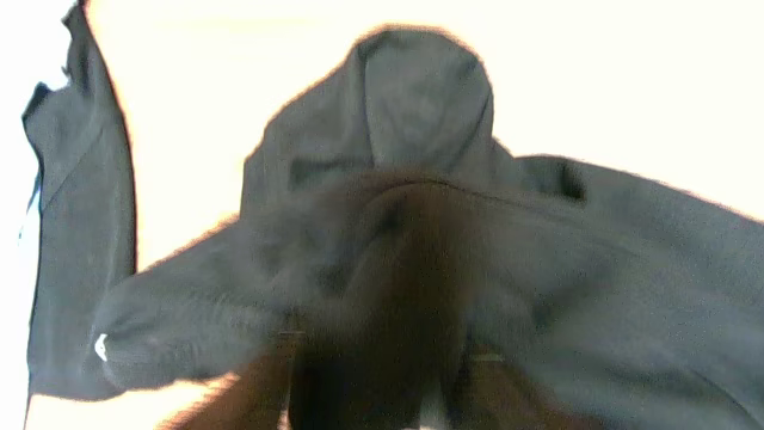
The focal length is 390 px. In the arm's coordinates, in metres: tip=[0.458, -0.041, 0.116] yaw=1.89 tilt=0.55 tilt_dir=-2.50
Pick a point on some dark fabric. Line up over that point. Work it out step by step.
Dark fabric: at (73, 118)
Where the gripper would land: (422, 292)
Gap right in the picture ≈ -0.231 m
Gap up in the picture ≈ 0.105 m
Picture right, in the arm's axes = (cos(yaw), sin(yaw)) = (cos(1.89), sin(1.89)) = (-0.314, 0.949)
Picture up, in the arm's axes = (-sin(yaw), cos(yaw)) = (-0.949, -0.314)
Move = gap right × picture right + gap up × picture up = -0.231 × (-0.314, 0.949) + 0.105 × (-0.949, -0.314) = (-0.027, -0.252) m
Goal = tip + move = (0.458, -0.041) + (-0.027, -0.252) = (0.431, -0.293) m
Length of the move = √((-0.027)² + (-0.252)²) = 0.253 m
Already lined up (within 0.02 m)? 0.253 ≥ 0.02, so no
